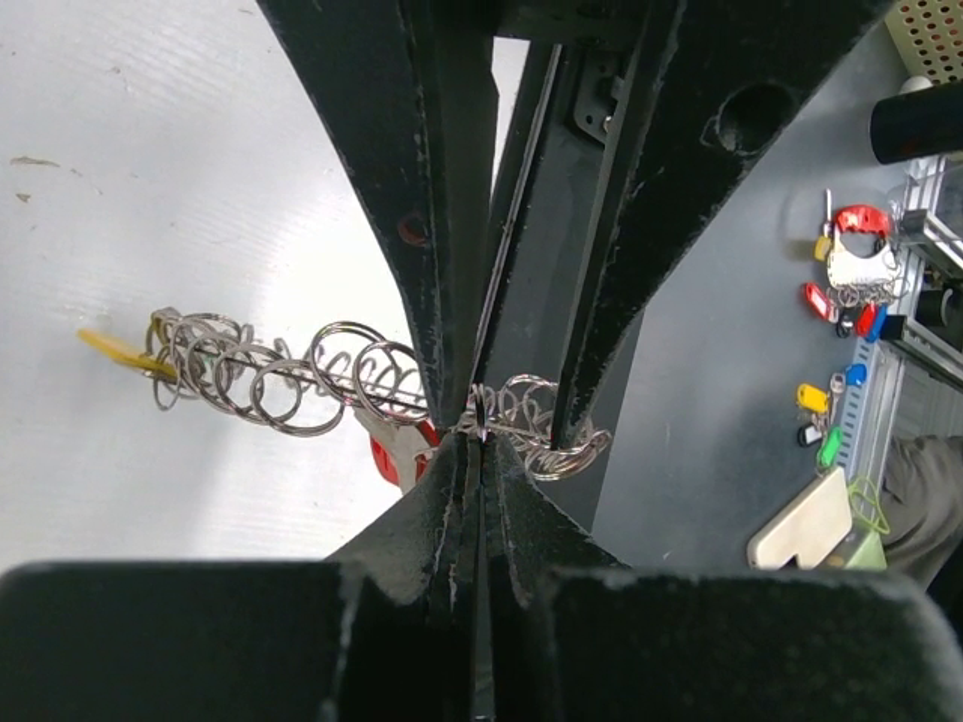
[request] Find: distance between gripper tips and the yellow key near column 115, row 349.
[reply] The gap between the jaw tips and the yellow key near column 115, row 349 is about 9.1 inches.
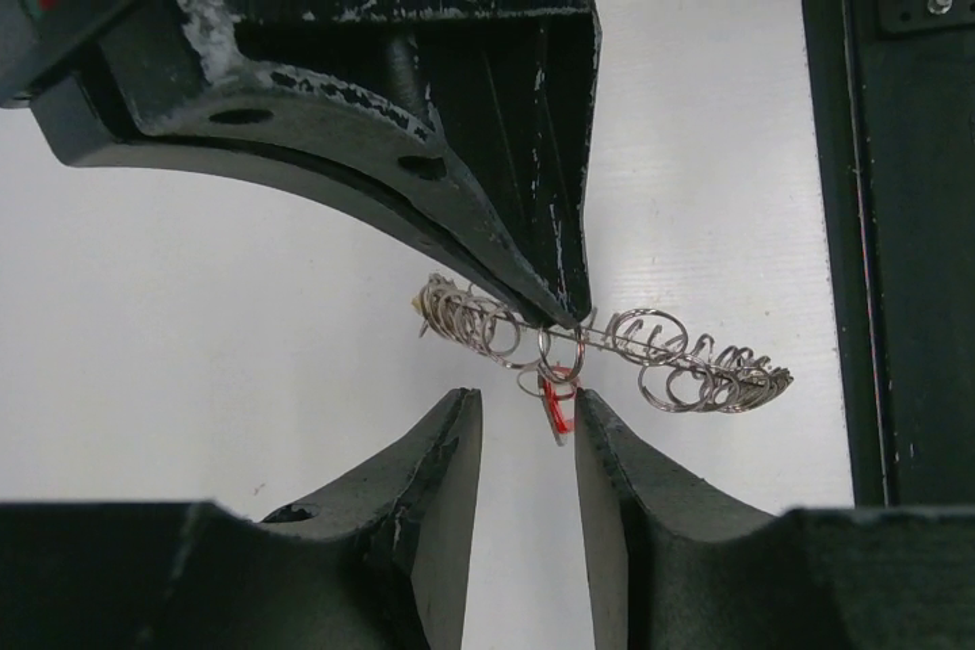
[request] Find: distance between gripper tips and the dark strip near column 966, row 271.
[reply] The gap between the jaw tips and the dark strip near column 966, row 271 is about 13.7 inches.
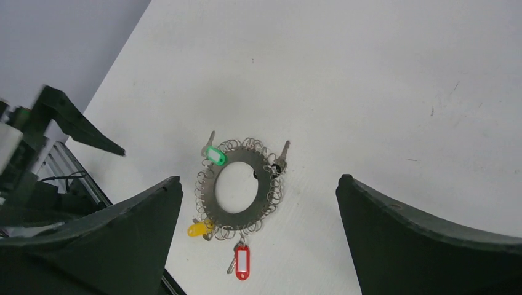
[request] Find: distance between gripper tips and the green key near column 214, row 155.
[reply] The gap between the jaw tips and the green key near column 214, row 155 is about 13.3 inches.
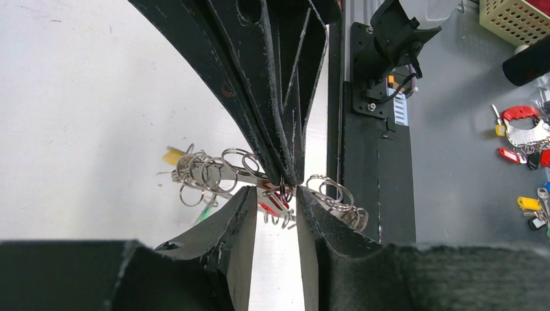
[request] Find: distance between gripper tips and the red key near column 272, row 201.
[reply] The gap between the jaw tips and the red key near column 272, row 201 is about 0.4 inches.
